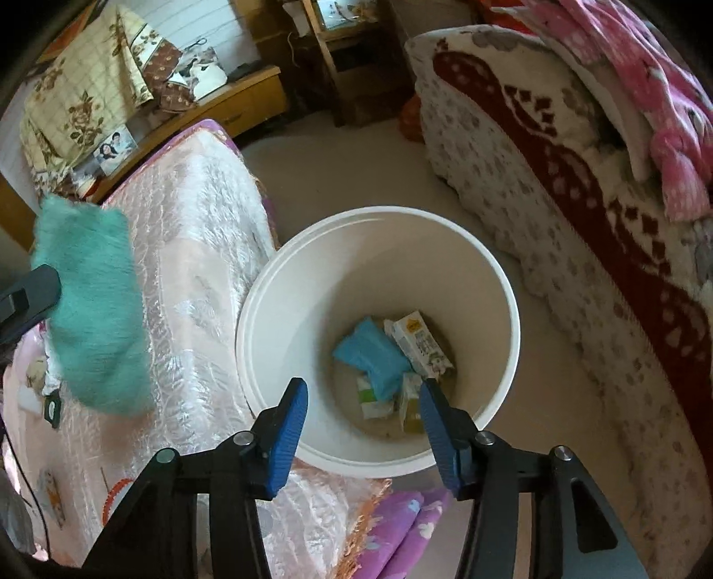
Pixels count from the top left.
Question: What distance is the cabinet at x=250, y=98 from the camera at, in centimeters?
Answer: roughly 90.4 cm

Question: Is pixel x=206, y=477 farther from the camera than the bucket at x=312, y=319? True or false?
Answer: false

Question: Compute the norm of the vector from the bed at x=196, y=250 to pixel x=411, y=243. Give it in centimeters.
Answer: roughly 23.3 cm

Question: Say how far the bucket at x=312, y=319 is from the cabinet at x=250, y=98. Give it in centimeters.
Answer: roughly 122.6 cm

